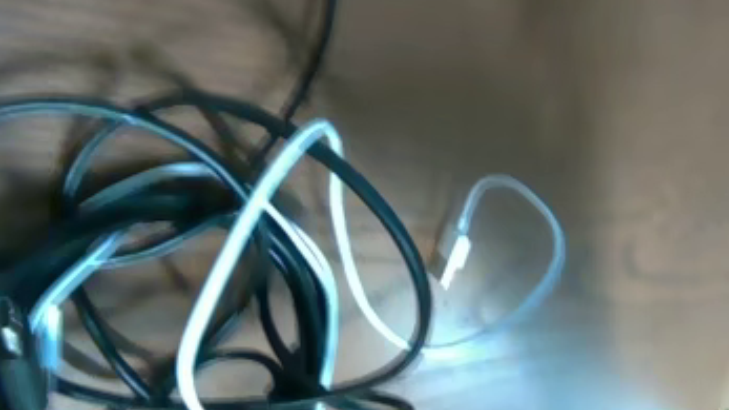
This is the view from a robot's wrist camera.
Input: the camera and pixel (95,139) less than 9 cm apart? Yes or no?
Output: no
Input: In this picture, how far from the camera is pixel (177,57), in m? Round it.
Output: 0.21 m
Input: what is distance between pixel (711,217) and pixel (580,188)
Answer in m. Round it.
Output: 0.24 m
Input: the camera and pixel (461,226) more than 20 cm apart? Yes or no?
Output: yes
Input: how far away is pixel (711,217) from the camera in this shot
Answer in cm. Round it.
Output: 58 cm
